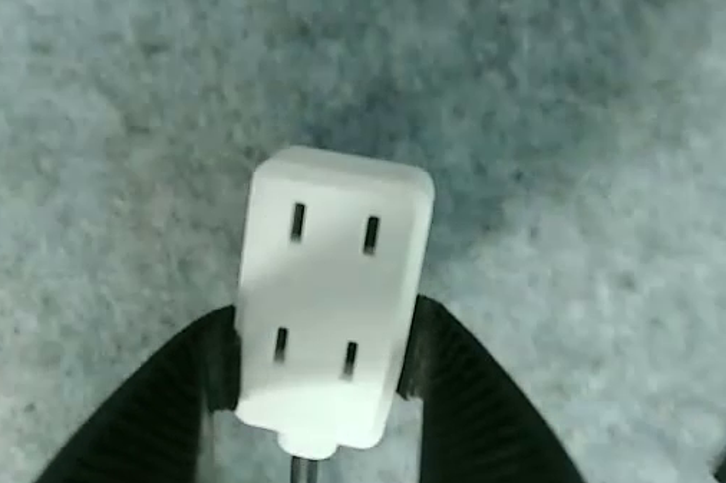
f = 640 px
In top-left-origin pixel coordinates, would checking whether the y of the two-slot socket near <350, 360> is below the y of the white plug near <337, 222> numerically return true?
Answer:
no
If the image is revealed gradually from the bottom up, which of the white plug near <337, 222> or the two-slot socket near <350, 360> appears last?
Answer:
the white plug
